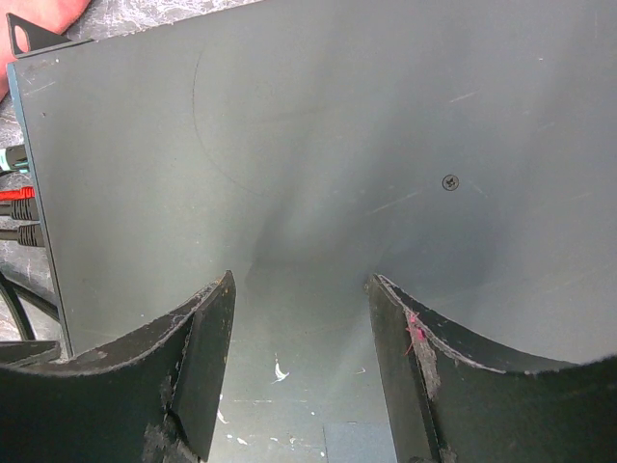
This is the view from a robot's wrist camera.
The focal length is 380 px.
<question>Quick one: depth of point column 142, row 279?</question>
<answer>0.175m.</answer>
<question>Could you estimate how much farther point column 346, row 383 is from the camera than point column 448, row 57?</question>
<answer>0.026m.</answer>
<question>What is the distance between the camera and point column 282, row 263?</question>
<answer>0.162m.</answer>
